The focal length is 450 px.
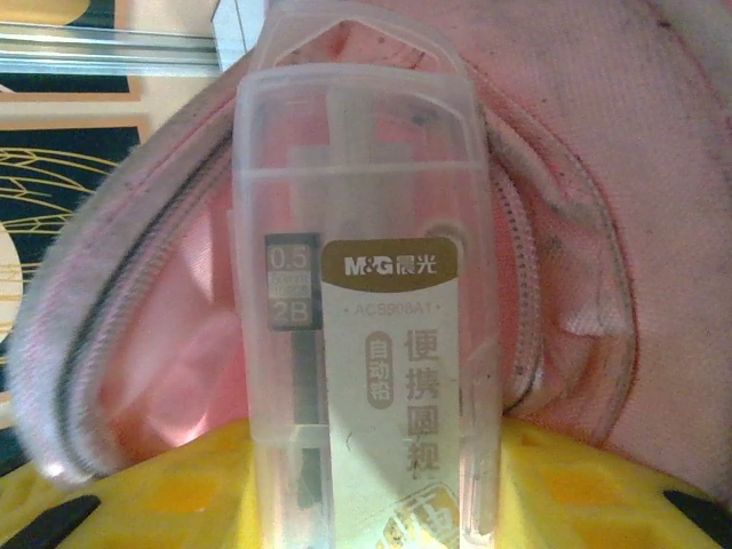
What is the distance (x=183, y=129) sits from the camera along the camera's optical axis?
0.08 m

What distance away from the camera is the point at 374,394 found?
7.3 centimetres

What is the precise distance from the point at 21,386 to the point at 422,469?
0.07 metres

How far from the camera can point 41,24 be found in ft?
1.72

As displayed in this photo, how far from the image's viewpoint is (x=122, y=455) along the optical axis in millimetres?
87

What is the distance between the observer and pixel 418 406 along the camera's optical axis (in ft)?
0.24

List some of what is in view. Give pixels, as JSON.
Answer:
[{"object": "clear lead box", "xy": [355, 286]}]

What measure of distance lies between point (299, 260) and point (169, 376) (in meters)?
0.04

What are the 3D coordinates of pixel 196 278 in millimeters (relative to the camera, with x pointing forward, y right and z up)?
(83, -31, 0)

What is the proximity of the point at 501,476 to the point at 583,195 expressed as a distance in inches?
2.08

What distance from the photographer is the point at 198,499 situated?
2.54 inches

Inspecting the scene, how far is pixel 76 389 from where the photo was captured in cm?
8.0

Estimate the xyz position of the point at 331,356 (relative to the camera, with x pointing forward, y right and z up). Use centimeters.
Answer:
(7.4, -0.6, -1.3)

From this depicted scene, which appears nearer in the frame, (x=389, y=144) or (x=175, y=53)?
(x=389, y=144)

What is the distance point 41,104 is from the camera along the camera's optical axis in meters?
0.55

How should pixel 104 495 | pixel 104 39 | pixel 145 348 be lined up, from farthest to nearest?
pixel 104 39 > pixel 145 348 > pixel 104 495

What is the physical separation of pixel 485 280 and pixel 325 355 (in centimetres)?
3.0
